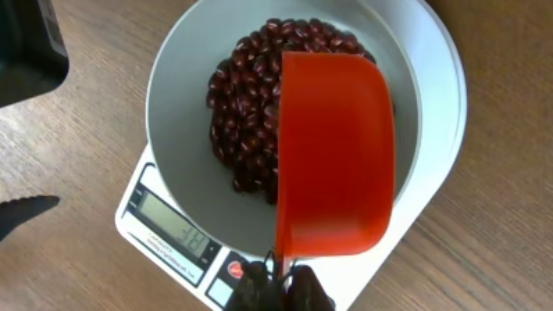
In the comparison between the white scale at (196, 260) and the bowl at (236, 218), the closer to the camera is the bowl.
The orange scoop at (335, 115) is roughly 2.6 cm across.
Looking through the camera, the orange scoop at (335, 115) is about 10.3 cm away.
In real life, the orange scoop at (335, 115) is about 4.8 cm long.
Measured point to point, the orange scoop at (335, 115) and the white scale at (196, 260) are 20.9 cm apart.
